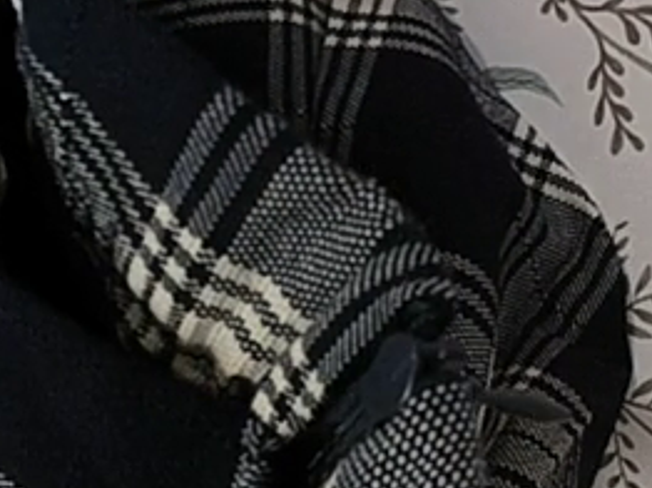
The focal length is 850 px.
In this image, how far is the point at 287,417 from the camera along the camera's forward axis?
0.333 ft

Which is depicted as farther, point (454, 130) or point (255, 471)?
point (454, 130)

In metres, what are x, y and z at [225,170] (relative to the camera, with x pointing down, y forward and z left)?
(-0.010, 0.111, 0.013)

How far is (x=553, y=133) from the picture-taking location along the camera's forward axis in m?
0.202

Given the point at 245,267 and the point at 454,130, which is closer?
the point at 245,267

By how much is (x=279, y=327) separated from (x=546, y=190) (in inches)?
4.24

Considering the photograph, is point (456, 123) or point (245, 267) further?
point (456, 123)

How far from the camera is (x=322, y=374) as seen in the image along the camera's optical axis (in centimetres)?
10.0

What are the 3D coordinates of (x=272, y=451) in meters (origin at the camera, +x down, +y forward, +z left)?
(0.025, 0.102, 0.006)

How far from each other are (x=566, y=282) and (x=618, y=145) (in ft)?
0.124

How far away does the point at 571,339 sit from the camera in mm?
176

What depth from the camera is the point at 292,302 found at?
0.104m

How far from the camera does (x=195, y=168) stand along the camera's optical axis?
112 mm

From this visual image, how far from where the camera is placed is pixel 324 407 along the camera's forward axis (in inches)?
3.94

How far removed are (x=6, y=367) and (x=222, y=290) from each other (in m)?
0.037

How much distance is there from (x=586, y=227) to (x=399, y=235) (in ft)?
0.316

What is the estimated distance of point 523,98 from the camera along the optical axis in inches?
8.22

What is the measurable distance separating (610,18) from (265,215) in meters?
0.129

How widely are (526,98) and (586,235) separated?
4.2 centimetres

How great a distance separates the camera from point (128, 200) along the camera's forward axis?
113 mm

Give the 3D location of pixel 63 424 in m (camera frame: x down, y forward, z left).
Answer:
(0.025, 0.113, 0.037)
